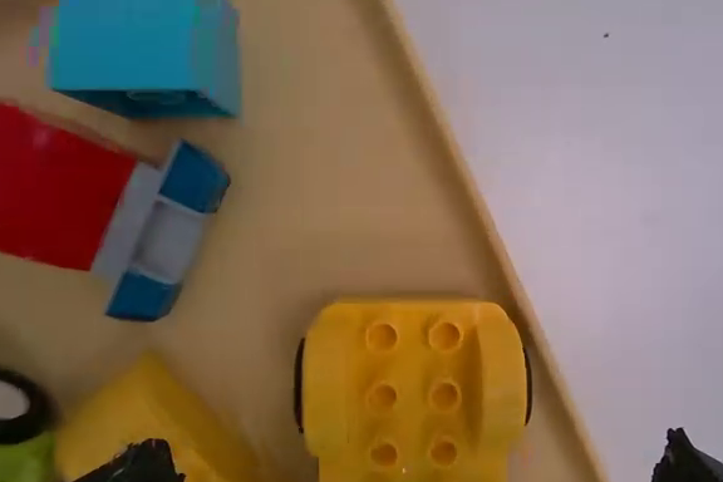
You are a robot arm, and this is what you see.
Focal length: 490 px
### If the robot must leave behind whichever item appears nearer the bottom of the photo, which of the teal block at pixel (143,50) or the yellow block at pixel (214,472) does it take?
the teal block

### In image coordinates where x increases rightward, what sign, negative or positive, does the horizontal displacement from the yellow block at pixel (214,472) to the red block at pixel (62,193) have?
negative

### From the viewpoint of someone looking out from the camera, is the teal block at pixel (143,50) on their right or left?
left

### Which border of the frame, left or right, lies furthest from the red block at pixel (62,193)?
right

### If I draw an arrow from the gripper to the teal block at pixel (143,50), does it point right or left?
left

